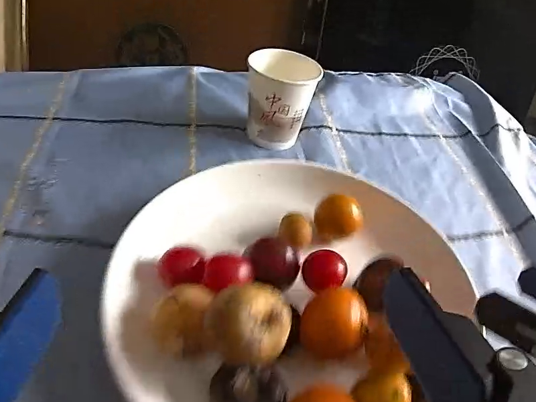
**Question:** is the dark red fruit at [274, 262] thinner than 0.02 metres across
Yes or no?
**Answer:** No

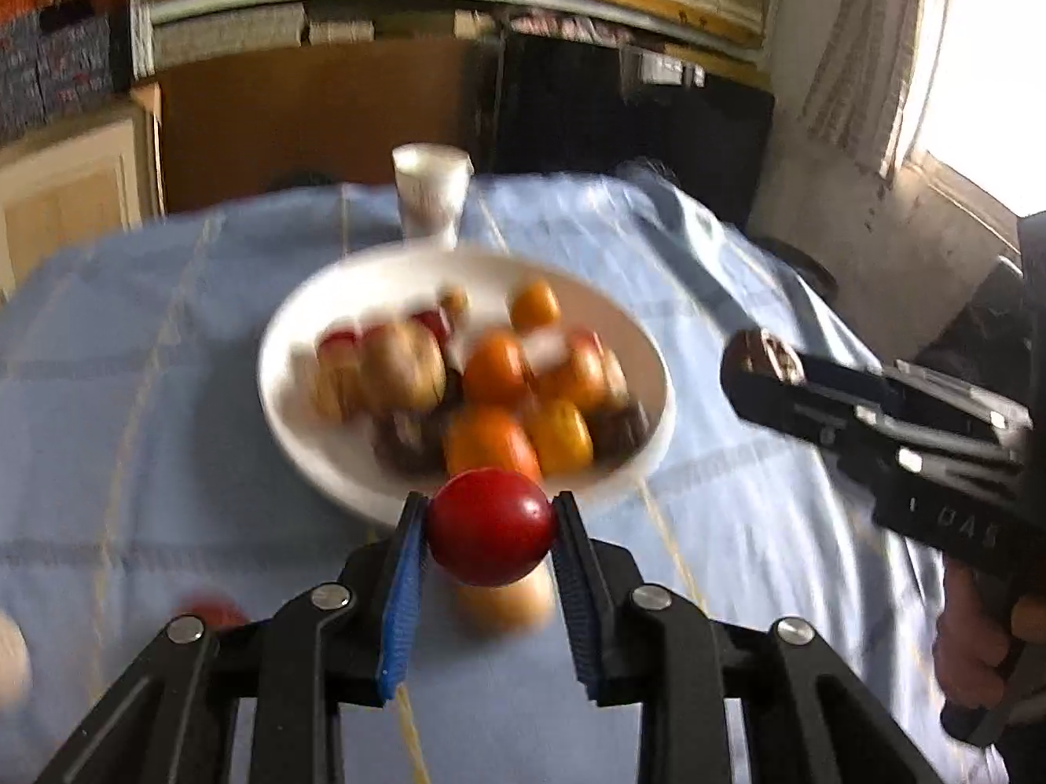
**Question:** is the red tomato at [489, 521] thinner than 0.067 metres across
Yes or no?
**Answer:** Yes

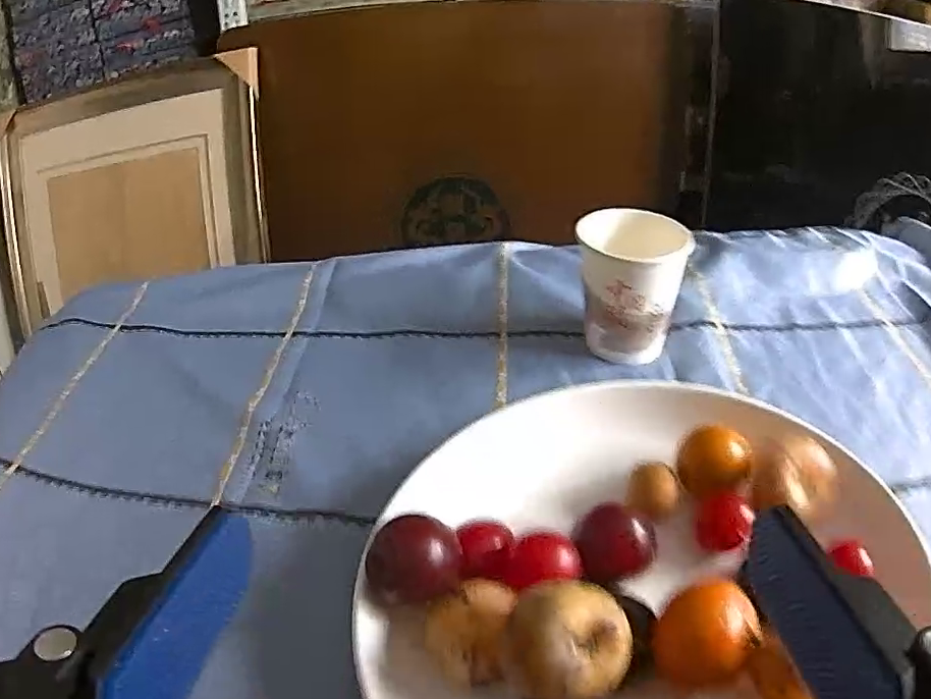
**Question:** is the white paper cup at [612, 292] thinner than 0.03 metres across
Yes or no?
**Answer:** No

